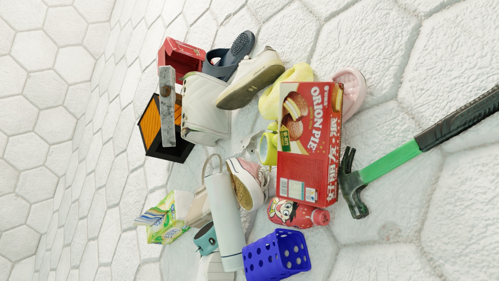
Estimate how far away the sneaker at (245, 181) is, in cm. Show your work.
Opposite edges: (239, 157), (256, 210)
Physical span parallel to the image plane ≈ 13.3 cm
Apparent span = sqrt((256 - 239)^2 + (210 - 157)^2) = 56 px
Focal length ≈ 360 px
Depth = focal length * physical span / apparent span = 360 * 13.3 / 56 = 85.5 cm
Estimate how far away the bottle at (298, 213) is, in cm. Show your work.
Opposite edges: (266, 208), (328, 222)
Physical span parallel to the image plane ≈ 13.1 cm
Apparent span = sqrt((328 - 266)^2 + (222 - 208)^2) = 64 px
Depth = focal length * physical span / apparent span = 360 * 13.1 / 64 = 73.7 cm
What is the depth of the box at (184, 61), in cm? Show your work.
Opposite edges: (158, 54), (201, 70)
Physical span parallel to the image plane ≈ 16.0 cm
Apparent span = sqrt((201 - 158)^2 + (70 - 54)^2) = 46 px
Depth = focal length * physical span / apparent span = 360 * 16.0 / 46 = 125.2 cm
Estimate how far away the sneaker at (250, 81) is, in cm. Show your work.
Opposite edges: (216, 106), (278, 54)
Physical span parallel to the image plane ≈ 22.0 cm
Apparent span = sqrt((278 - 216)^2 + (106 - 54)^2) = 81 px
Depth = focal length * physical span / apparent span = 360 * 22.0 / 81 = 97.8 cm
